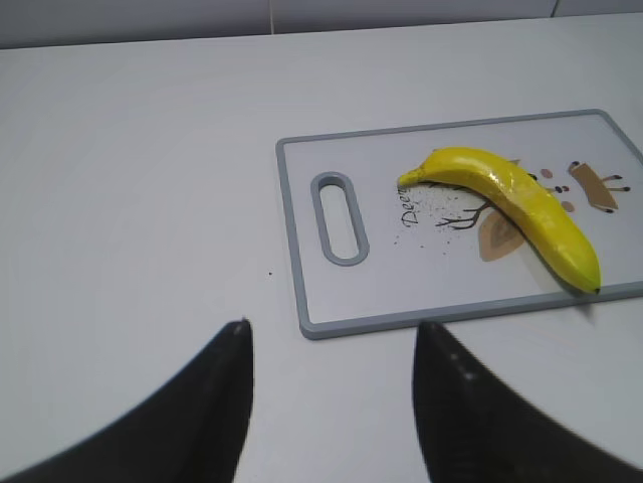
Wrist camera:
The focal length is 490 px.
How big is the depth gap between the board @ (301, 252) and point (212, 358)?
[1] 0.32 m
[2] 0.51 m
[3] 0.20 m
1
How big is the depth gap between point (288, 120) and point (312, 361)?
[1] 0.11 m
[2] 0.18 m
2
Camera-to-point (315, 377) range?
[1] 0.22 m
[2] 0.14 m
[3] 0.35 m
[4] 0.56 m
3
